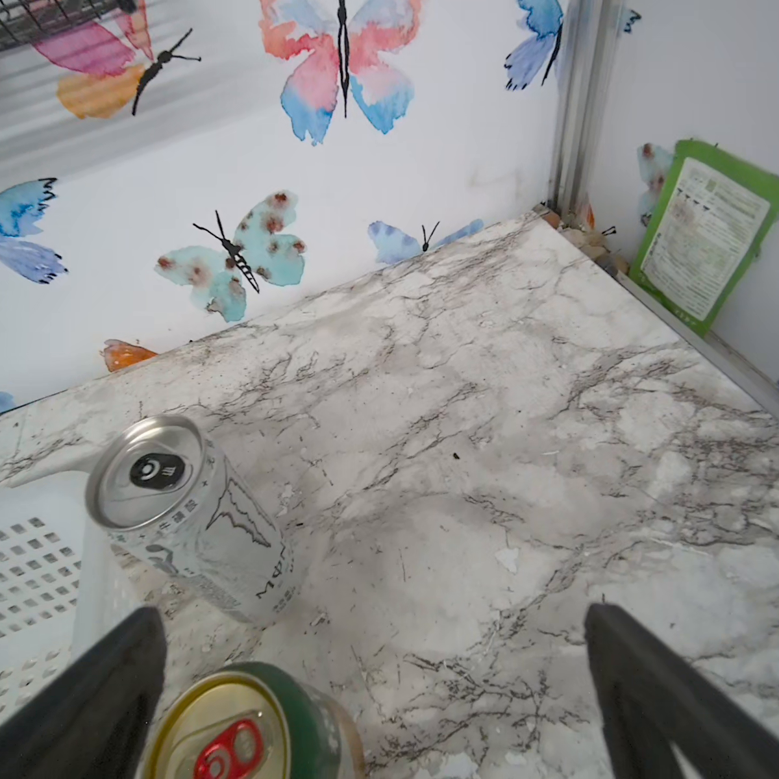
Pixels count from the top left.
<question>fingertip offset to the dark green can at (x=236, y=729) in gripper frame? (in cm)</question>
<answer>4.6 cm left, 8.2 cm down and 2.5 cm forward, relative to the hand.</answer>
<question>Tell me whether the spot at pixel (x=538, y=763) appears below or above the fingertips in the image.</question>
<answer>The spot at pixel (x=538, y=763) appears below the fingertips in the image.</answer>
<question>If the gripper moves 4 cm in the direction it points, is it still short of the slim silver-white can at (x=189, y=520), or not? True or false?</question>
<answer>True</answer>
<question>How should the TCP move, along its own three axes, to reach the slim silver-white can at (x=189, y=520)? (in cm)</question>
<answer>The TCP reaches the slim silver-white can at (x=189, y=520) after a tool-frame translation of 7.6 cm left, 4.2 cm down and 7.9 cm forward.</answer>
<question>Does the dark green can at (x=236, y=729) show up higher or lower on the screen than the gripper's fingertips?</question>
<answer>The dark green can at (x=236, y=729) is lower in the camera image.</answer>
